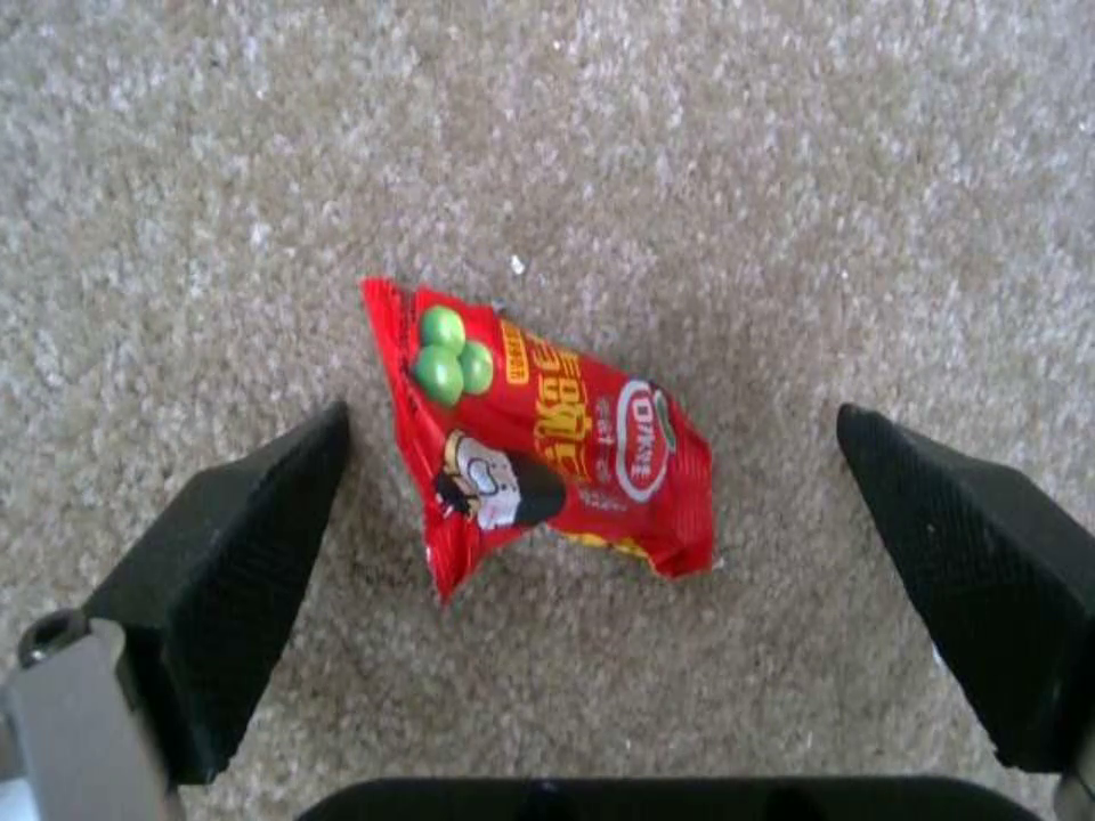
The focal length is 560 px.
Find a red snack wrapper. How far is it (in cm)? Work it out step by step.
Location: (536, 445)
Opposite edges: (397, 439), (683, 413)
Span in pixels = sqrt((683 - 397)^2 + (439 - 413)^2) = 287 px
True span: about 5.9 cm
Depth = focal length * true span / span in pixels = 560 * 5.9 / 287 = 11.5 cm
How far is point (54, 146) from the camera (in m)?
0.102
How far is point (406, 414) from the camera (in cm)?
9.9
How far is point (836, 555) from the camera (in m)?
0.128
